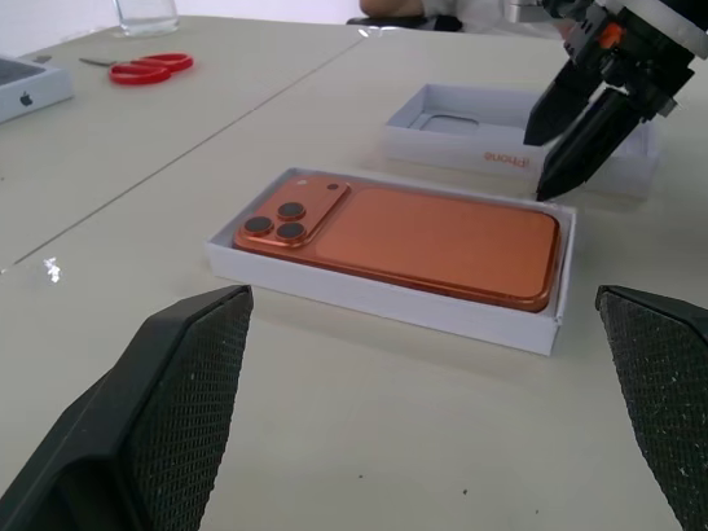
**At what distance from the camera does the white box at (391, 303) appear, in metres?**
0.228 m

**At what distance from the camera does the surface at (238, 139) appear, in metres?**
0.405 m

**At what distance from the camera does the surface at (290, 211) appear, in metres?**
0.267 m

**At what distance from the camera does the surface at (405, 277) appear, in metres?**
0.226 m

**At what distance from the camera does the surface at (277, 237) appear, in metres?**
0.250 m

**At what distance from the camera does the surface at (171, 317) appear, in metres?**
0.078 m

